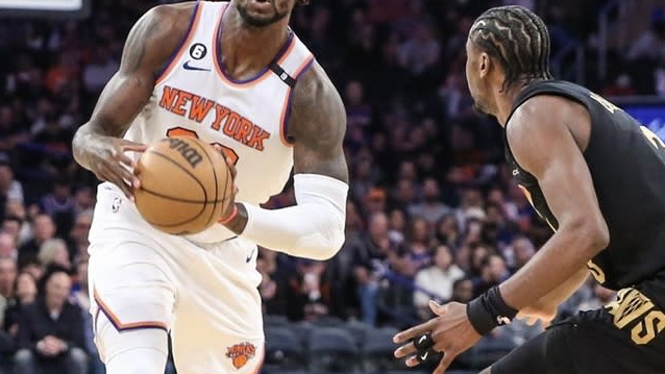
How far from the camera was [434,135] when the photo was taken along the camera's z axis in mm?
33621

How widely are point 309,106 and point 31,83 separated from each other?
72.1 feet

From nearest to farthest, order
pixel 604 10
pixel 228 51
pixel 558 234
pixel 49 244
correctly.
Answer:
pixel 558 234, pixel 228 51, pixel 49 244, pixel 604 10

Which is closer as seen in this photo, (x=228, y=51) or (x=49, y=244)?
(x=228, y=51)

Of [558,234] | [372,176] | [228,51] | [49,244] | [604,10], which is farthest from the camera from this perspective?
[604,10]

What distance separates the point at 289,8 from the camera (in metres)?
10.4

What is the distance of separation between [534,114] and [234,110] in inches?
68.9

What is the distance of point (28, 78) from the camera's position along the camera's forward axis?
106ft

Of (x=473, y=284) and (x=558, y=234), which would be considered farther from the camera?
(x=473, y=284)

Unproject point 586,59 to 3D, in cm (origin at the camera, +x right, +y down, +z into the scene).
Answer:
(319, -160, 3629)

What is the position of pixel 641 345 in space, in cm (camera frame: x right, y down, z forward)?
(97, 49, 903)

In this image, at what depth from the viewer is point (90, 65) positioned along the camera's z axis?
109 ft

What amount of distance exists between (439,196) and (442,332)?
22.0 meters

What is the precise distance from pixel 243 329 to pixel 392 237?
656 inches

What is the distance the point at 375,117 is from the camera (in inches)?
1337

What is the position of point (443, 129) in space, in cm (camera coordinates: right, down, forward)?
(131, -67, 3397)

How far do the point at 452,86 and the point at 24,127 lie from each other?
6.14 meters

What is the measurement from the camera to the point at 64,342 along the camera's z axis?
22.2 meters

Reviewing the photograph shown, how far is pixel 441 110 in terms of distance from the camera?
34345 mm

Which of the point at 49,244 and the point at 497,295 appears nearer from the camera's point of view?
the point at 497,295

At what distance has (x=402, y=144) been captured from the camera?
32.9m

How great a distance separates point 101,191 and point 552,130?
2373 millimetres

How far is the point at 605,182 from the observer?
9.08 meters
